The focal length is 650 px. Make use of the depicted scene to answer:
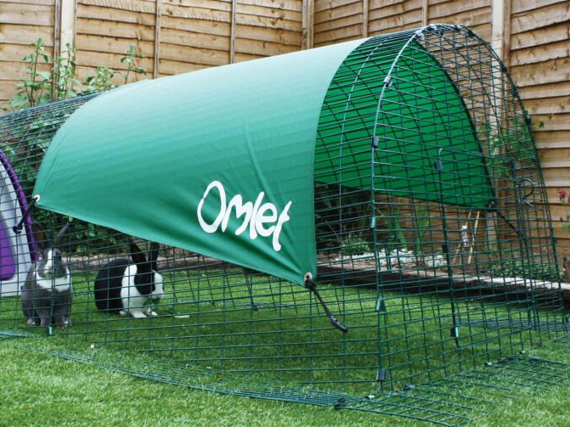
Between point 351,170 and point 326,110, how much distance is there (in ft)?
1.03

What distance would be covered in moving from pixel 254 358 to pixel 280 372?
10 cm

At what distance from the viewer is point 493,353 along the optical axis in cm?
255

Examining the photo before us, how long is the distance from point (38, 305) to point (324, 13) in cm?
458

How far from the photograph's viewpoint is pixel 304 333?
2874mm

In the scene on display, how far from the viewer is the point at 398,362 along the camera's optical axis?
2377 millimetres

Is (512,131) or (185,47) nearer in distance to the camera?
(512,131)

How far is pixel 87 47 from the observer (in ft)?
18.3

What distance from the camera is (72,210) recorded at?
7.62ft

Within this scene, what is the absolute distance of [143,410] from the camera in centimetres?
171

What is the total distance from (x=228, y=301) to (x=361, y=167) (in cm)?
121

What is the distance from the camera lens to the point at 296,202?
1.86 metres

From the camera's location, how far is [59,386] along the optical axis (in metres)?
1.88

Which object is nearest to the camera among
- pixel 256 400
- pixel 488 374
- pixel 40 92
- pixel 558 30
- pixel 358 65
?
pixel 256 400

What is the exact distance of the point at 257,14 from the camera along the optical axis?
638 cm

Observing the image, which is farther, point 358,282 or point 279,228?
point 358,282

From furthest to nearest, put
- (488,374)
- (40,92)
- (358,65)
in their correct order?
(40,92), (358,65), (488,374)

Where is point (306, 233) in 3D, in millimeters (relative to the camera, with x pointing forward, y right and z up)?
(1828, 58, -54)

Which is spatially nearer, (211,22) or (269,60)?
(269,60)

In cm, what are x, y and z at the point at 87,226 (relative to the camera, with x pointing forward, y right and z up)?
(469, -144, -9)

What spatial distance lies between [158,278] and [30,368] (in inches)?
46.6

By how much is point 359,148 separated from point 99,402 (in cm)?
182

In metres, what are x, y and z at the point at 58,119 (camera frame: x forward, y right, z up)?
(3.08, -1.09, 0.45)
